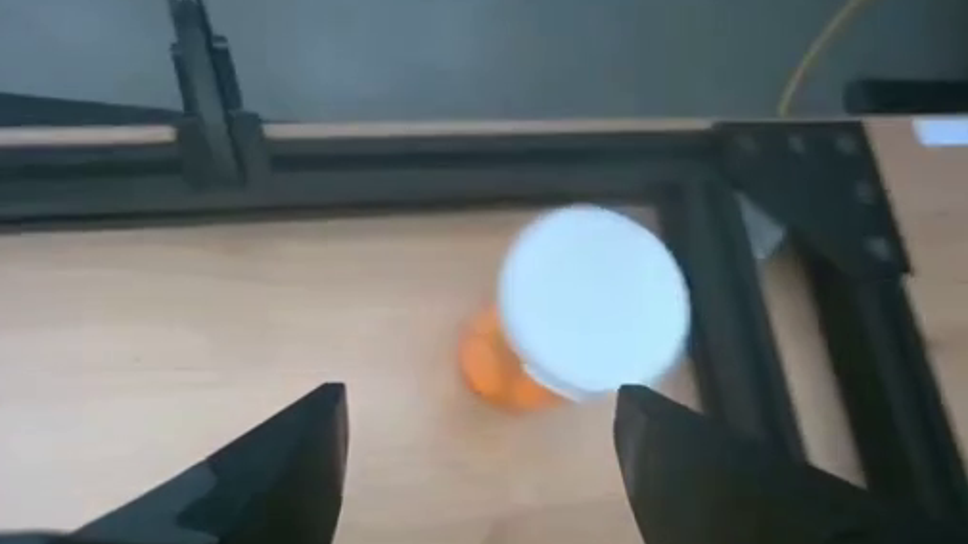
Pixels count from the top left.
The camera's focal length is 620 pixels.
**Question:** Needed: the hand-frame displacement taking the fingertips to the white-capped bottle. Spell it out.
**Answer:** Right twenty-nine millimetres, up four millimetres, forward forty-one millimetres.

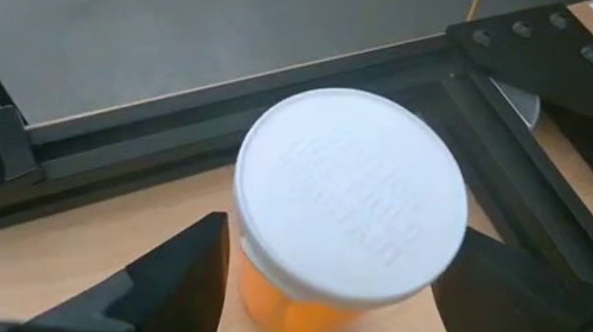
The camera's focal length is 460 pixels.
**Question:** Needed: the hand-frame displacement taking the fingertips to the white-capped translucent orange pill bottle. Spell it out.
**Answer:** Right zero millimetres, up nineteen millimetres, back twenty-six millimetres.

